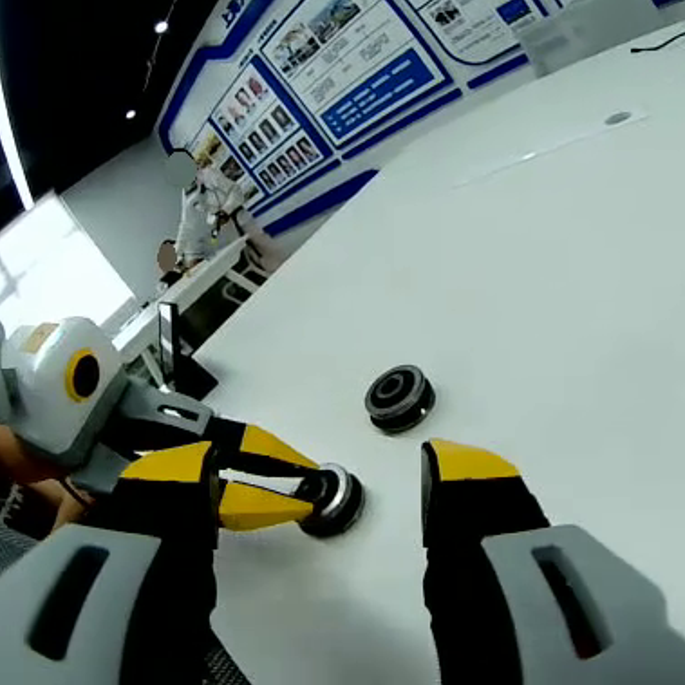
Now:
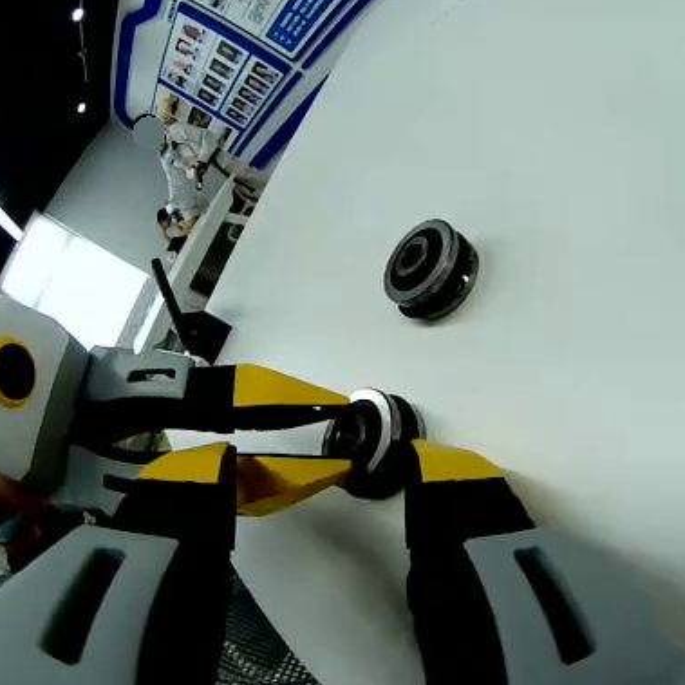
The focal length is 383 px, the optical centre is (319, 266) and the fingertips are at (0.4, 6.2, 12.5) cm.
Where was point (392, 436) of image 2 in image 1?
[344, 498]
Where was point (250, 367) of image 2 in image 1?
[254, 428]
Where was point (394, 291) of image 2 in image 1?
[370, 406]
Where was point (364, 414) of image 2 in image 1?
[327, 479]
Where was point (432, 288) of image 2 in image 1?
[398, 412]
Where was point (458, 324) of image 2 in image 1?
[408, 439]
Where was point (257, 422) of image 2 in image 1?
[250, 467]
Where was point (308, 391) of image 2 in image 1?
[292, 454]
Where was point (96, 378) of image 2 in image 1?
[131, 399]
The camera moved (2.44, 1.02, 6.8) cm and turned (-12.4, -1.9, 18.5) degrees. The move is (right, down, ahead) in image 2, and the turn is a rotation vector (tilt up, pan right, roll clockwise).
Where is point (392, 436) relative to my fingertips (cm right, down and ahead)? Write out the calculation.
Match in image 1: (344, 498)
Lens distortion: too large to triangulate
Depth ≈ 12.2 cm
Right of the camera ≈ 2.5 cm
Down from the camera ≈ 5.9 cm
From the fingertips = (right, down, depth) − fingertips = (2.5, 5.9, 12.2) − (0.4, 6.2, 12.5) = (2.1, -0.3, -0.3) cm
Between the fingers? maybe
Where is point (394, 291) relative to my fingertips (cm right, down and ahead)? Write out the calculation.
Match in image 1: (370, 406)
Lens distortion: too large to triangulate
Depth ≈ 16.5 cm
Right of the camera = (x − centre x) × depth / focal length = (394 − 319) × 16.5 / 383 = 3.2 cm
Down from the camera = (y − centre y) × depth / focal length = (291 − 266) × 16.5 / 383 = 1.1 cm
From the fingertips = (right, down, depth) − fingertips = (3.2, 1.1, 16.5) − (0.4, 6.2, 12.5) = (2.8, -5.1, 4.0) cm
Between the fingers? no
